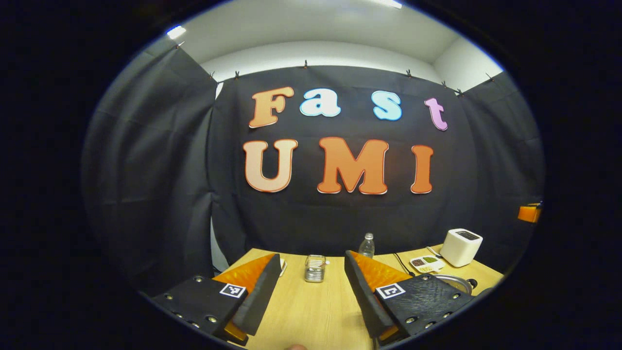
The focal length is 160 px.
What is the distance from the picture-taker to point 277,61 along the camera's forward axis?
0.870 metres

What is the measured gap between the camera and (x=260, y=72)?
0.804 m

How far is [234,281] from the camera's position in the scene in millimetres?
77

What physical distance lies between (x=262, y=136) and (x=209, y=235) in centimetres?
74.7

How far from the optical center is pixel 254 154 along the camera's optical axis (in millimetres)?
823

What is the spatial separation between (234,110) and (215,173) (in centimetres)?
46.8

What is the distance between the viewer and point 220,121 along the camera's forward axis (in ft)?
2.735

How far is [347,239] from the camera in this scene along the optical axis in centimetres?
79.6

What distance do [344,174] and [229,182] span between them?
68.9 cm

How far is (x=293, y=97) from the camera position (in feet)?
2.579

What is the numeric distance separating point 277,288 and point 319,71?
1284 mm

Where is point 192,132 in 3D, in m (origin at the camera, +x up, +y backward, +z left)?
(0.310, -0.703, 0.726)

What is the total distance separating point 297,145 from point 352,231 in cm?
60.5

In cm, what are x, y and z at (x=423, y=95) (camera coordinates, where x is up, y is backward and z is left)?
(60.7, -67.5, -73.4)

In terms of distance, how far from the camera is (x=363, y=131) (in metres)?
0.745

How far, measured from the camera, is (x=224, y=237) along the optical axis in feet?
2.658

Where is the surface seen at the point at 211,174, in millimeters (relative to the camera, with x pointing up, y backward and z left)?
(18, -826, 625)

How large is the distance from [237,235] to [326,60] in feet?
4.968
